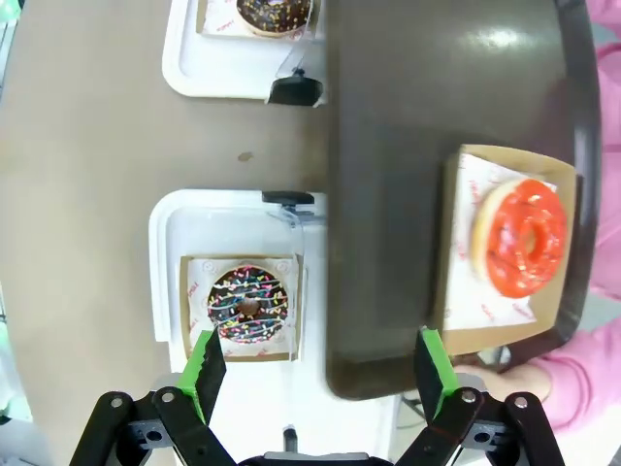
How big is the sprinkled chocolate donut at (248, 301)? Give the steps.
True size ≈ 9.0 cm
Opposite edges: (209, 304), (287, 304)
Apparent size = 287 − 209 = 78 px
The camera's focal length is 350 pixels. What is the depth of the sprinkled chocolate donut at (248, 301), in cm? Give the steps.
Distance = focal length × true size / apparent size = 350 × 9.0 / 78 = 40.4 cm
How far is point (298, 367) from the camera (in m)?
0.452
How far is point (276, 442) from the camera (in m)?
0.466
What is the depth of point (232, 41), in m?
0.358
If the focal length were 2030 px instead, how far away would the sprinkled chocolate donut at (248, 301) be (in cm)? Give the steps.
Distance = focal length × true size / apparent size = 2030 × 9.0 / 78 = 234.2 cm
